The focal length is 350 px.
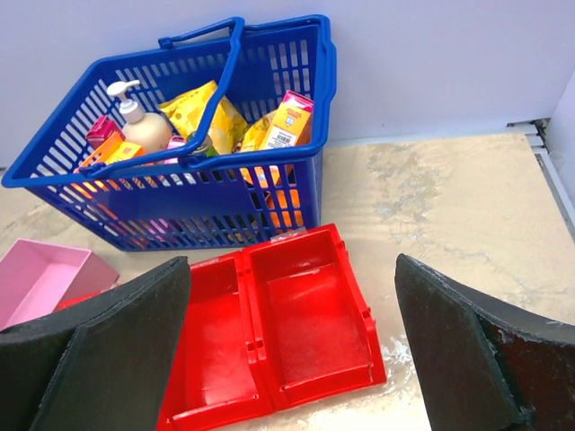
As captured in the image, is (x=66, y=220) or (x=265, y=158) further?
(x=66, y=220)

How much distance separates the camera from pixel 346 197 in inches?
21.82

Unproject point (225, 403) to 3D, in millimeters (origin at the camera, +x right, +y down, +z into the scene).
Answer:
(-71, 187, 360)

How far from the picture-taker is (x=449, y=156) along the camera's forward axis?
0.566 meters

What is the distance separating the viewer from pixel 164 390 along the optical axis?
11.9cm

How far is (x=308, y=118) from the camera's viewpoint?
0.453 metres

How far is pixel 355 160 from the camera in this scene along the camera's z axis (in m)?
0.600

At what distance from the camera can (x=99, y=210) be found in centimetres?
46.2

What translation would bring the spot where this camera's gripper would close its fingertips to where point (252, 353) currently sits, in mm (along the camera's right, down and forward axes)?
(-41, 115, 205)

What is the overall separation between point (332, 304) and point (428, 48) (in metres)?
0.397

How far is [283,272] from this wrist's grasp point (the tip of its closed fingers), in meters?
0.329

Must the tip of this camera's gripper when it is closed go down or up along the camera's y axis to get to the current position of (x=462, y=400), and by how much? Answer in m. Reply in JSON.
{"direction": "down", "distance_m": 0.028}

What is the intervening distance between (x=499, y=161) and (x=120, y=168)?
1.737ft

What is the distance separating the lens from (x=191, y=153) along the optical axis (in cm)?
35.2

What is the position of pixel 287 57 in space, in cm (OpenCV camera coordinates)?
(-1.0, -24.9, 53.7)

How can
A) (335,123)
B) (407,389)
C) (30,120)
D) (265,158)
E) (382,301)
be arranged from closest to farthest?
1. (265,158)
2. (407,389)
3. (382,301)
4. (335,123)
5. (30,120)

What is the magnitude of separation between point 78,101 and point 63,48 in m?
0.124

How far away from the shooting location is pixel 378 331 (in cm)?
42.1

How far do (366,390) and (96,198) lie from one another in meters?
0.394

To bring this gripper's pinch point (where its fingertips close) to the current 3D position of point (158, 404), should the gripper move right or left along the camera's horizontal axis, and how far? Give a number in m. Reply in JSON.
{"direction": "left", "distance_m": 0.043}

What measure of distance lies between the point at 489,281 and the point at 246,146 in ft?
1.236

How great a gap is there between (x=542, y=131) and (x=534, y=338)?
669mm

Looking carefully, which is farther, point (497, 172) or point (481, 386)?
point (497, 172)

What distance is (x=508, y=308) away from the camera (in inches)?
3.47

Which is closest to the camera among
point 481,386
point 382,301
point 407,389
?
point 481,386

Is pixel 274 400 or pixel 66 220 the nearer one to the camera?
pixel 274 400

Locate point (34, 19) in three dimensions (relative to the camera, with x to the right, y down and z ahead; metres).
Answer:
(-0.399, -0.309, 0.536)
